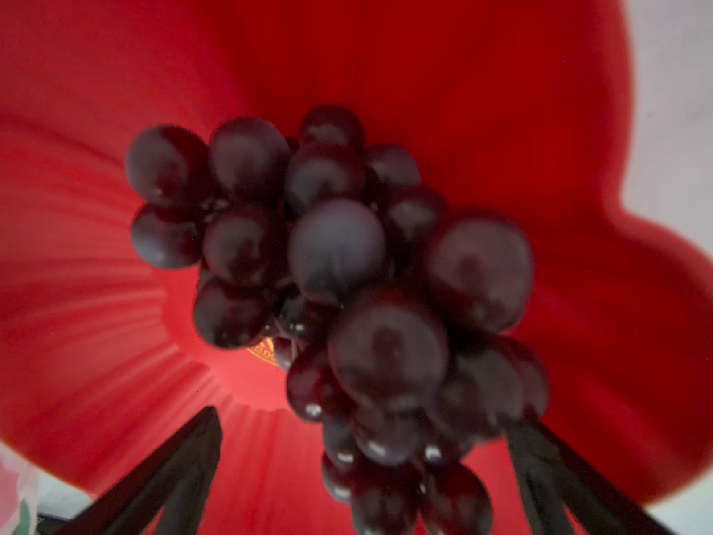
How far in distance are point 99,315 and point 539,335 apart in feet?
0.61

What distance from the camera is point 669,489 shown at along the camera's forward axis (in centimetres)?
7.3

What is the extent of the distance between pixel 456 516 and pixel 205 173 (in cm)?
9.4

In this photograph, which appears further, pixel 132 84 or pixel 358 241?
pixel 132 84

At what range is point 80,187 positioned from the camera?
0.360ft

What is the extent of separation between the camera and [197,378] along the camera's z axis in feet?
0.55

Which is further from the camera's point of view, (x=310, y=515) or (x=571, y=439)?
(x=310, y=515)

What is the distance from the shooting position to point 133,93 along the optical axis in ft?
0.29

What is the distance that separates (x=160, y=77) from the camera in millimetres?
84

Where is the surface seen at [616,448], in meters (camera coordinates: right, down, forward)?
(0.069, 0.045, 0.080)

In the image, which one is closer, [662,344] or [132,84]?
[662,344]

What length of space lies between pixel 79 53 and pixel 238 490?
0.624 feet

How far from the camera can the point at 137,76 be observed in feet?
0.28

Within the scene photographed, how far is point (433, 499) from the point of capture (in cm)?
7.4

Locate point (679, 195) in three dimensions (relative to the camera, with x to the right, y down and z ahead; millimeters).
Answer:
(98, -20, 88)

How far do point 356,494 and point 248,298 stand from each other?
5.4 cm

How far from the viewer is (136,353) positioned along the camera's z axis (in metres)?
0.16
